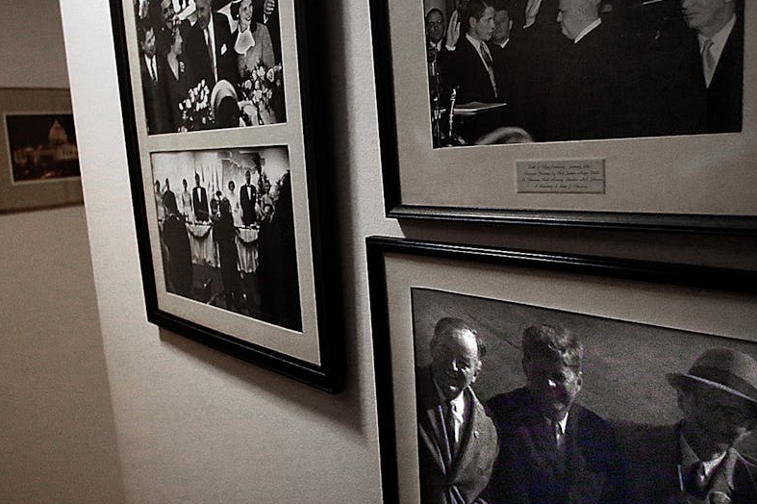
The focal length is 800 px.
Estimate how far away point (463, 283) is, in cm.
63.7
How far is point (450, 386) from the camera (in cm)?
66.9
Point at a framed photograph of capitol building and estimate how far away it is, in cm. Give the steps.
Position in the image: (28, 148)
Edges: (12, 88), (43, 207)
Apparent size = sqrt((43 - 12)^2 + (207 - 88)^2) = 123 px
Real size ≈ 33.7 cm
Distance from the camera = focal length * real size / apparent size = 800 * 33.7 / 123 = 219.2 cm
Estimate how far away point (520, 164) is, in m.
0.580
